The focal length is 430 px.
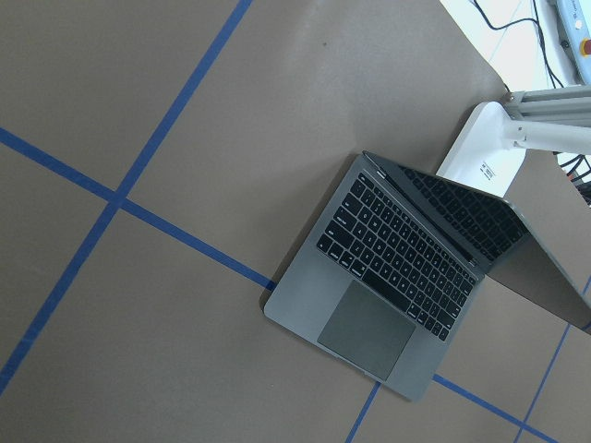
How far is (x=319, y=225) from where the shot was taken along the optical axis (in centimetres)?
47.8

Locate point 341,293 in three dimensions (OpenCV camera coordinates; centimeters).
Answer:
(5.4, 8.3, 50.7)

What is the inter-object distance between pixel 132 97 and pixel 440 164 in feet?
1.263

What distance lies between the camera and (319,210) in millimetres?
484

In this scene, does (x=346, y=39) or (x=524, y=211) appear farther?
(x=524, y=211)

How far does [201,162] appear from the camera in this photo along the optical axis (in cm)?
40.8

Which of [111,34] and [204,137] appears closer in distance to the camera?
[111,34]

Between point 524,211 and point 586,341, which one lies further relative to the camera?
point 586,341

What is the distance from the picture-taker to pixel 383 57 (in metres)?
0.493

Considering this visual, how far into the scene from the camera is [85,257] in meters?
0.372

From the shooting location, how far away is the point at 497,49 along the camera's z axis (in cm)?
74.5

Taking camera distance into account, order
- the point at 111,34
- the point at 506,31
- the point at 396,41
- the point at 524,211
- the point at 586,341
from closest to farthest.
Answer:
the point at 111,34 < the point at 396,41 < the point at 524,211 < the point at 506,31 < the point at 586,341

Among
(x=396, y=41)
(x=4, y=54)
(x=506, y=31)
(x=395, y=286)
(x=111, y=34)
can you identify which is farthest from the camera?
(x=506, y=31)

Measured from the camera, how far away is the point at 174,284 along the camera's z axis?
1.360 ft

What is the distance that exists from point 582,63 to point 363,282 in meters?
0.679

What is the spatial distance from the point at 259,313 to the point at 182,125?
212 mm

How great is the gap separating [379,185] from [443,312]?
22.2cm

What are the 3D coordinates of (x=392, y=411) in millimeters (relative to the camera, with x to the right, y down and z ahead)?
(134, 259, 591)

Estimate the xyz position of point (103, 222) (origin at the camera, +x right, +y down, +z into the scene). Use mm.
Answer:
(-167, 0, 374)

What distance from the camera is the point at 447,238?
0.578 meters

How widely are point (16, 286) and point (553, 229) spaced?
2.476ft

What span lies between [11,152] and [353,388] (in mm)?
452

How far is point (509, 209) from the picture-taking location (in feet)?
1.043
